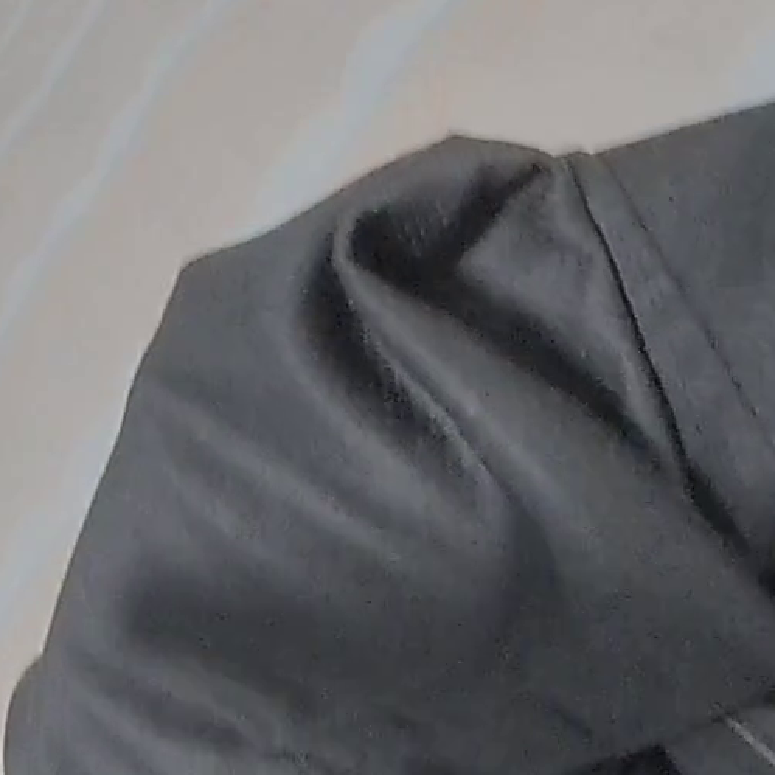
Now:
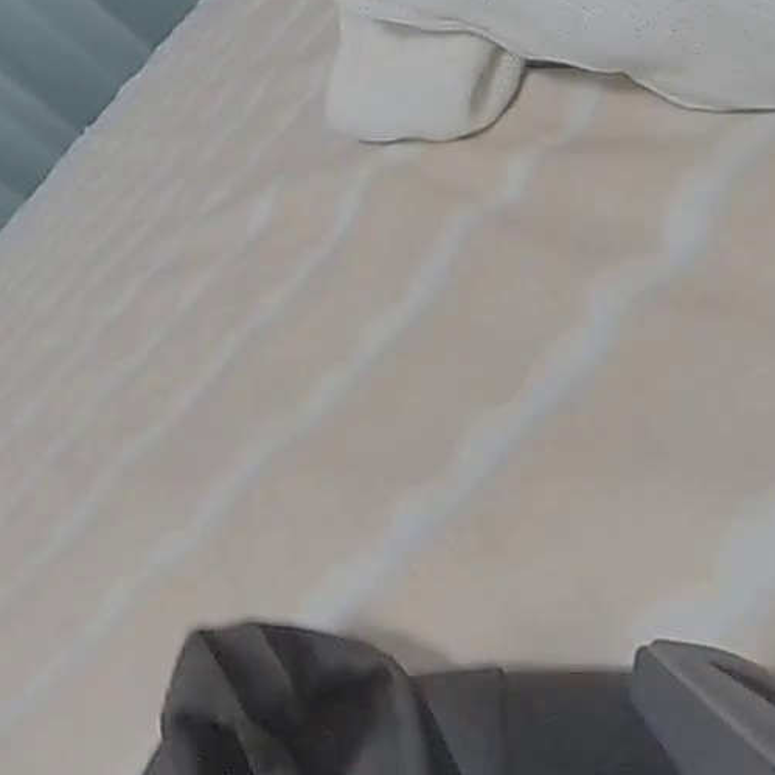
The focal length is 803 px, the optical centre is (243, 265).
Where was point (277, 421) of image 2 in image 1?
[182, 20]
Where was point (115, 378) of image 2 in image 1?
out of view
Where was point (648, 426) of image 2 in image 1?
out of view
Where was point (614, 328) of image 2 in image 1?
out of view
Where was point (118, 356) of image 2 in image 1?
out of view
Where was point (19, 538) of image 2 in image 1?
out of view
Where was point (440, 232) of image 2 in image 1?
out of view
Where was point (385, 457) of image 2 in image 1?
out of view
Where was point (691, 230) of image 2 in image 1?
out of view
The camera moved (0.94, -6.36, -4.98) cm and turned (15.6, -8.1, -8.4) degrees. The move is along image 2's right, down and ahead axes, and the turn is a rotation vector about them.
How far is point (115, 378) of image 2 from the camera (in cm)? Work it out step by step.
Same point in image 1: out of view, so can't triangulate
Depth by eye ≈ 43.1 cm
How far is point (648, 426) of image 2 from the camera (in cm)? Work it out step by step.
Same point in image 1: out of view, so can't triangulate
Depth by eye ≈ 17.1 cm
